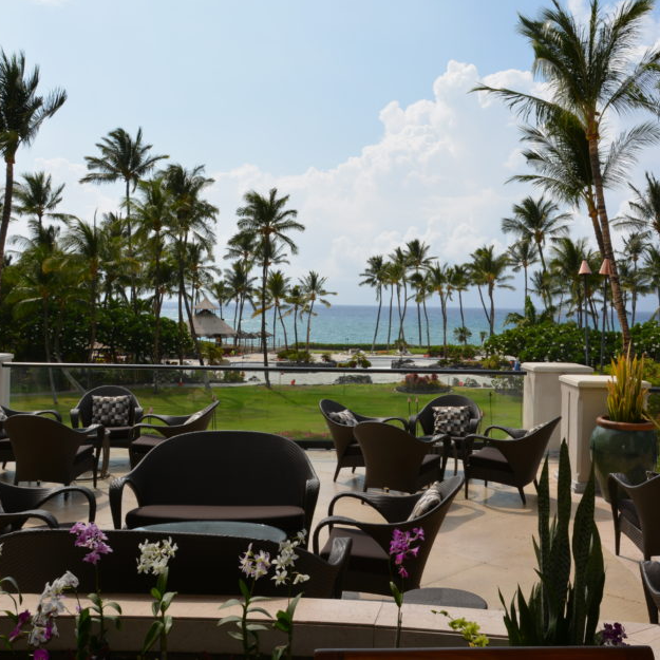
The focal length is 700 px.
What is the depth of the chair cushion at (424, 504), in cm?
334.6
